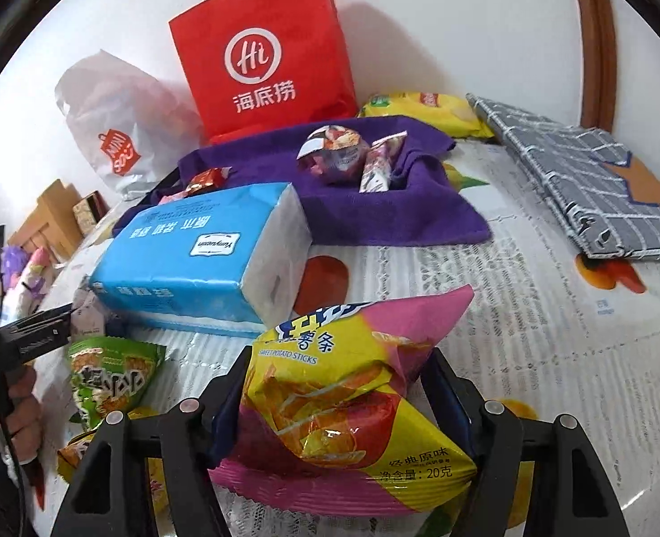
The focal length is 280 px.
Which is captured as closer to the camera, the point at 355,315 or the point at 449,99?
the point at 355,315

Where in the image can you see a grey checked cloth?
[583, 185]

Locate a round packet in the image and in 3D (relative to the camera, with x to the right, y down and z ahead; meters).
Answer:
(337,154), at (0.005, -0.095, 0.217)

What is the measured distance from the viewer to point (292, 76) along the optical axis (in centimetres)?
29.1

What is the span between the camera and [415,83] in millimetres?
370

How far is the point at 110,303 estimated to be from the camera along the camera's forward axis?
15.9 centimetres

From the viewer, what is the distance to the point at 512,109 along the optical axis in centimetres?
32.3

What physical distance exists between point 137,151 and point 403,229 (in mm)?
438

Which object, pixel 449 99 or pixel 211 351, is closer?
pixel 211 351

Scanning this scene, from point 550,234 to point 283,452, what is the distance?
22.4cm

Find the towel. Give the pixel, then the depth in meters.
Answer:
[359,208], 0.178 meters

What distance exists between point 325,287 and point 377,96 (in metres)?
0.32

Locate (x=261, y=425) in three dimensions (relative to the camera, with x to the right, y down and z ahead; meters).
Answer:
(-0.022, 0.048, 0.074)

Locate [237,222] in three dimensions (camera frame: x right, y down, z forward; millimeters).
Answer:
(-49, -24, 138)

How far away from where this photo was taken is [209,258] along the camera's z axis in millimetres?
125

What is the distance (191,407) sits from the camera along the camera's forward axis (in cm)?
6.8

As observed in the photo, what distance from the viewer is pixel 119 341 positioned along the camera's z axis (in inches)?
5.11

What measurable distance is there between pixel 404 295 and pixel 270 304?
77mm

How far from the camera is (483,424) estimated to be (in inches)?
2.47

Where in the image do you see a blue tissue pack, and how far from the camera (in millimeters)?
(202,253), 128 millimeters

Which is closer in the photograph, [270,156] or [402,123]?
[402,123]
